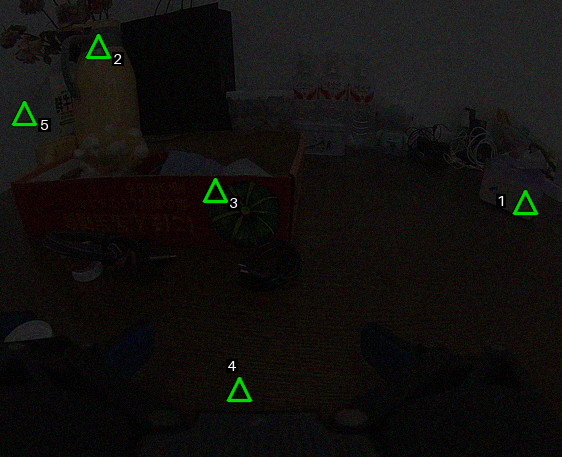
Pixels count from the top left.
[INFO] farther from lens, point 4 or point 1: point 1
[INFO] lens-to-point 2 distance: 18.3 inches
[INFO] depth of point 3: 9.9 inches
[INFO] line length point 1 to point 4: 18.1 inches
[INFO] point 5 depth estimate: 29.7 inches
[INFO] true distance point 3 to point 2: 19.2 inches
